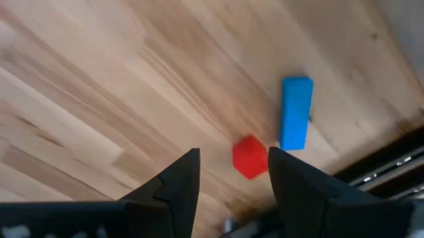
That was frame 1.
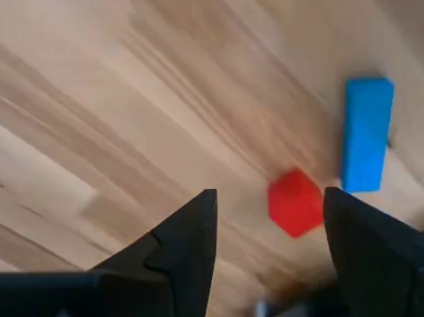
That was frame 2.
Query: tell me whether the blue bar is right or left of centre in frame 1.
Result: right
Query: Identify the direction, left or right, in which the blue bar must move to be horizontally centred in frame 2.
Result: left
